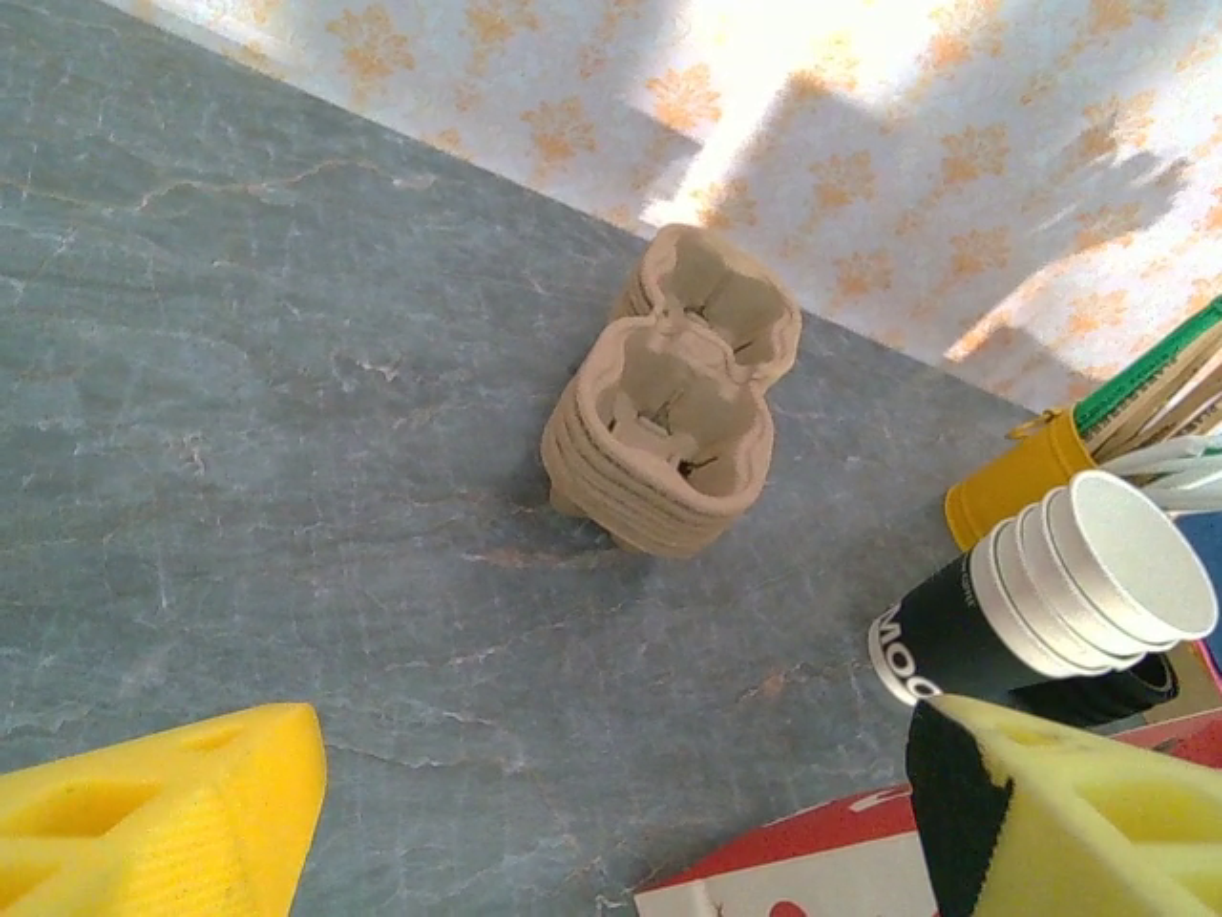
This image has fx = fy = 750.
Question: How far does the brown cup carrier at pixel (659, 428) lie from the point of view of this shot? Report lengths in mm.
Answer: Approx. 418 mm

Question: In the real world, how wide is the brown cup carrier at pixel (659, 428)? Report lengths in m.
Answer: Approx. 0.106 m

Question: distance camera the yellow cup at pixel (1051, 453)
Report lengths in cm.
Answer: Approx. 50.5 cm

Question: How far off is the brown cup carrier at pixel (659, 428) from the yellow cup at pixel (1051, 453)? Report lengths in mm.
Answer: Approx. 286 mm

